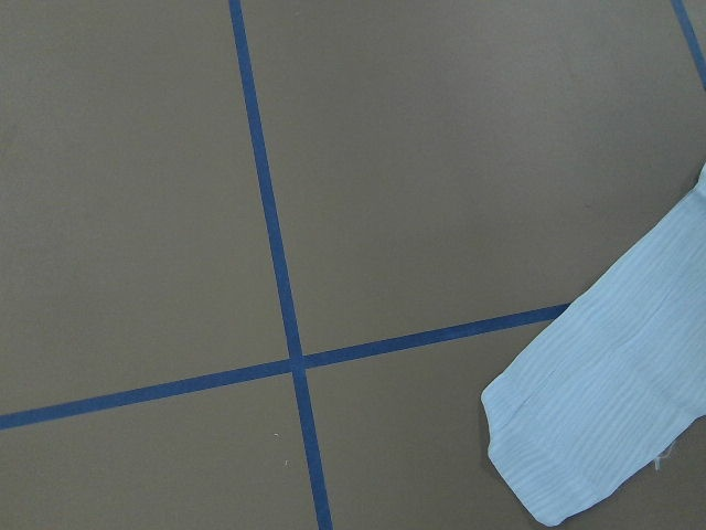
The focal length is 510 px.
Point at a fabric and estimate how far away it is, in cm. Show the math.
Position in the image: (607, 387)
Opposite edges: (577, 299), (696, 418)
Size in pixels = sqrt((696 - 577)^2 + (418 - 299)^2) = 168 px
True size ≈ 12.4 cm
Depth = focal length * true size / size in pixels = 510 * 12.4 / 168 = 37.6 cm
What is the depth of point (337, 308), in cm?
39.4
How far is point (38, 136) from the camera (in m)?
0.41
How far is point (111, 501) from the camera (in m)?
0.36
